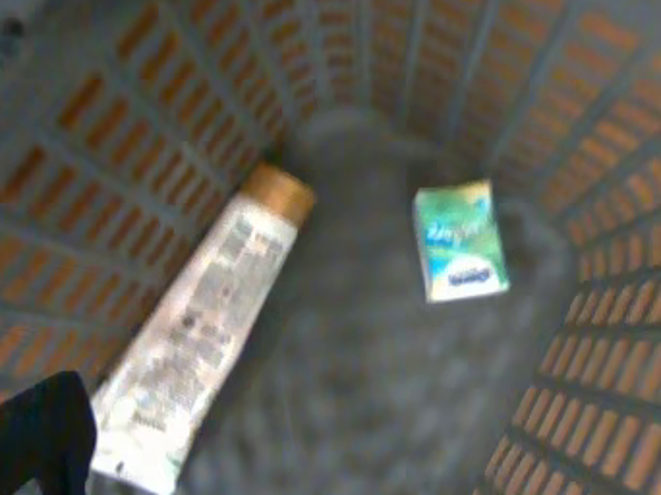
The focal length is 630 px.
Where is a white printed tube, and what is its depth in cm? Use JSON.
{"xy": [159, 391], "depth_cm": 38.4}
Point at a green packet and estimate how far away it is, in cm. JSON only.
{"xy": [455, 217], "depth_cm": 42.4}
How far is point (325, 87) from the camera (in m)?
0.433
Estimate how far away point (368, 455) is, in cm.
40.7
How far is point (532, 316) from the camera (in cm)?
43.1
